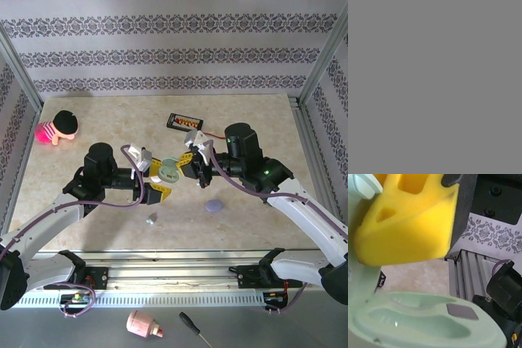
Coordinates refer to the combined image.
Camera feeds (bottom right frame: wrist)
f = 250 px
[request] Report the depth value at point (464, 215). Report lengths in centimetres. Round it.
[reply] Point (464, 215) appears at a camera distance of 11 centimetres.
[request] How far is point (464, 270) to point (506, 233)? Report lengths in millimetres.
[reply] Measured in 3D, the distance from point (464, 270) to point (506, 233) is 175 millimetres.
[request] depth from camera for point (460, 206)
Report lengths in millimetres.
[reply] The range from the camera to point (460, 206) is 93 millimetres.
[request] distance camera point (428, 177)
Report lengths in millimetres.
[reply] Relative to the camera, point (428, 177) sits at a depth of 84 millimetres.
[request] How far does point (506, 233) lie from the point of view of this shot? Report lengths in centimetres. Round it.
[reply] Point (506, 233) lies at roughly 74 centimetres from the camera.
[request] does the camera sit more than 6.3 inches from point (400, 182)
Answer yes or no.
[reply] no
